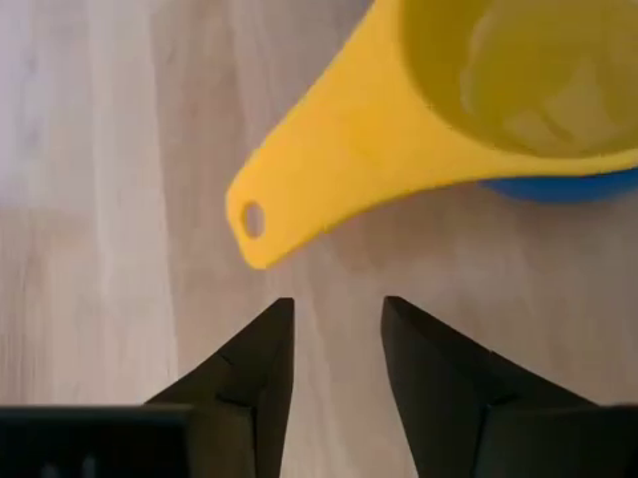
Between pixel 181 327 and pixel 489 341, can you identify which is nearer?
pixel 489 341

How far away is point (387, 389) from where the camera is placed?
0.140 m

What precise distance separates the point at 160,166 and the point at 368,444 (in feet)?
0.478

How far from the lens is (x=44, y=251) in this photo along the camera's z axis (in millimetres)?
228

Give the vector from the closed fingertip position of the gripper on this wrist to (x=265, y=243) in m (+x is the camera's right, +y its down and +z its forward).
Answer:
(-0.022, -0.019, 0.009)

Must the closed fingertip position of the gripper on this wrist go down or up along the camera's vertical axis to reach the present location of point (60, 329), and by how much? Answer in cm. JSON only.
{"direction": "down", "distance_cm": 2.7}

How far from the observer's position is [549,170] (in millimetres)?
80

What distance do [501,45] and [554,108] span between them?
0.023 m

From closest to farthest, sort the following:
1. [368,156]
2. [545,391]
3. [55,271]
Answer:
[545,391] < [368,156] < [55,271]

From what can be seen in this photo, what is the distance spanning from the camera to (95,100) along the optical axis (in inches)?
8.78

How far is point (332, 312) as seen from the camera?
15.1 centimetres

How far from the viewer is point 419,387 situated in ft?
0.282

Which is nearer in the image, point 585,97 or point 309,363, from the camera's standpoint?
point 585,97

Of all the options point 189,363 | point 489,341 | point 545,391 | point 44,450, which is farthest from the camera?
point 189,363

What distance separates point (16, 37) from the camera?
0.265m

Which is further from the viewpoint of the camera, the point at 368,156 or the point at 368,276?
the point at 368,276

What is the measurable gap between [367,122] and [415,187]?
20mm

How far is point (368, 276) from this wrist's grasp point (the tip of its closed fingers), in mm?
39

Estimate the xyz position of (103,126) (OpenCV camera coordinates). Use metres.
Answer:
(-0.111, -0.058, 0.218)

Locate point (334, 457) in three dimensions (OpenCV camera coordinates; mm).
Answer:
(5, 74, 145)

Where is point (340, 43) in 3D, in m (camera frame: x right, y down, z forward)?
(0.008, -0.073, 0.162)

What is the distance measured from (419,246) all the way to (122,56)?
18.1cm

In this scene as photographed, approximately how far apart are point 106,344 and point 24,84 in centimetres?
17.4

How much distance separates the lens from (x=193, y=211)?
185mm

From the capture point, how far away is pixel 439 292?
13.6 centimetres

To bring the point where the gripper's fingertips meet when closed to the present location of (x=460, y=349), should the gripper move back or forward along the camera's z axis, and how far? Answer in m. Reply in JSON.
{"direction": "back", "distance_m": 0.035}

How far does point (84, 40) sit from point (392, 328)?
0.236 meters
